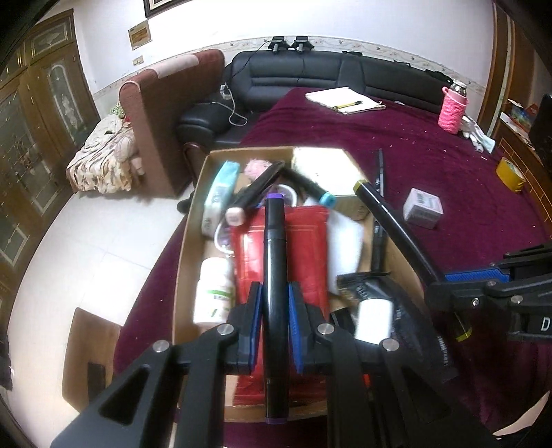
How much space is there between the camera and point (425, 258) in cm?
11.5

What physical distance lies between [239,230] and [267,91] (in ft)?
4.844

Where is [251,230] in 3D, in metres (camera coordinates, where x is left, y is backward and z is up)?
(0.018, -0.160, 0.002)

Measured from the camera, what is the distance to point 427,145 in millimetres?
384

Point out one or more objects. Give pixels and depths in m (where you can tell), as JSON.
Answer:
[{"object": "maroon cloth", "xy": [448, 165], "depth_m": 0.338}, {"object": "yellow tape roll", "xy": [510, 174]}, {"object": "white carton", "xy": [324, 161], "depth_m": 0.252}, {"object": "pink cup", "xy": [452, 112]}, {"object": "yellow marker", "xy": [390, 220], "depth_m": 0.134}, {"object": "white bottle", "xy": [212, 289], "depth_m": 0.158}]

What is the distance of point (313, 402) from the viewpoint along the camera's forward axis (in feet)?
0.397

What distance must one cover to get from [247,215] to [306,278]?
0.064 metres

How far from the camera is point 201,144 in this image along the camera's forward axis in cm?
118.8

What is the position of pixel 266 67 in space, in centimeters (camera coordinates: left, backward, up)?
(6.3, -117.2, 117.6)

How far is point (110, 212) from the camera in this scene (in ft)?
4.651

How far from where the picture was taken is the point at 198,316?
0.483ft

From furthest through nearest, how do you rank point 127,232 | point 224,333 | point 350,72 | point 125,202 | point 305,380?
point 125,202
point 127,232
point 350,72
point 305,380
point 224,333

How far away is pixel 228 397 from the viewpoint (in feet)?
0.419

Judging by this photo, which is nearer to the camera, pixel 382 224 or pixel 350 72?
pixel 382 224

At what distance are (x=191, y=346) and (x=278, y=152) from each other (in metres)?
0.267

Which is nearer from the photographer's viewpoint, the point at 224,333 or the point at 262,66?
the point at 224,333

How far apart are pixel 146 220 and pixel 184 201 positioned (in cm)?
33.5

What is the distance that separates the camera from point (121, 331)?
0.169 m
